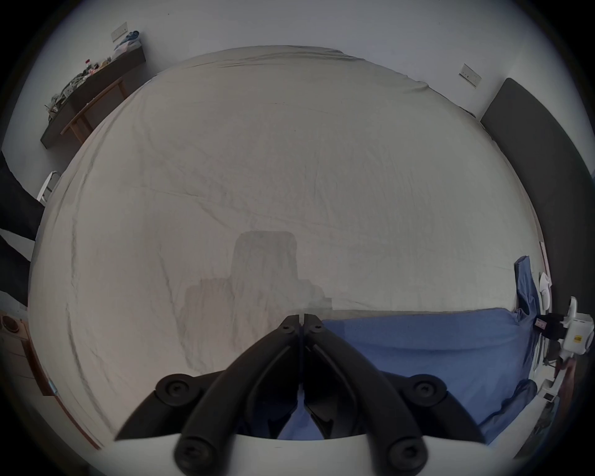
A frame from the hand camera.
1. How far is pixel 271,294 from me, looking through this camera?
approx. 5.4 inches
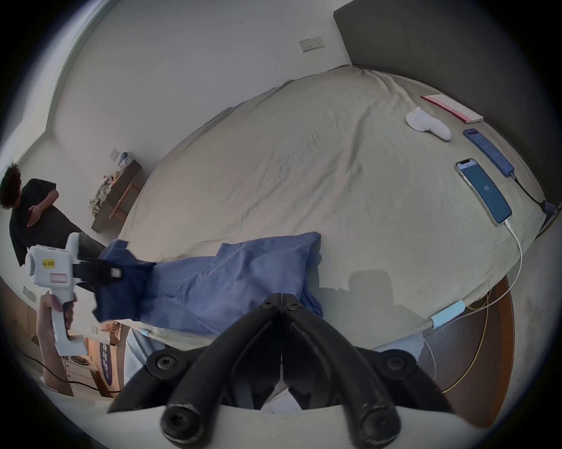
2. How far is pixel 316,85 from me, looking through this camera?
approx. 27.4 inches
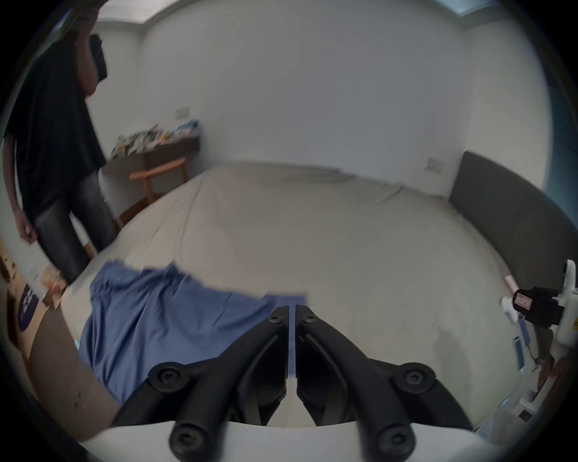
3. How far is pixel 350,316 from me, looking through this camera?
approx. 11.7 inches
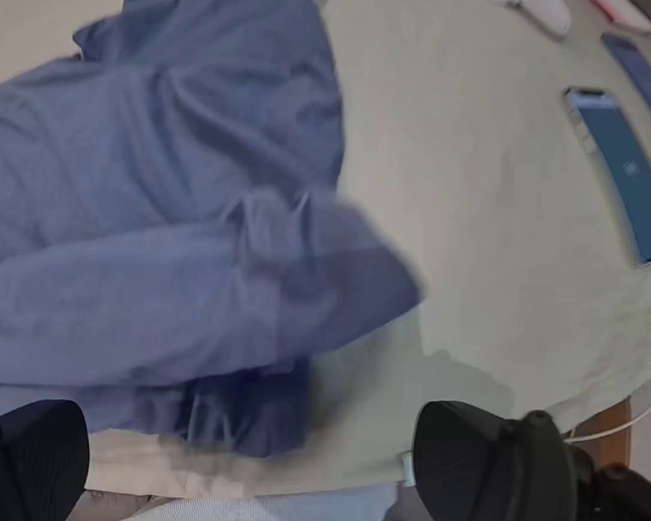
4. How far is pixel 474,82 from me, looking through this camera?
approx. 8.7 inches
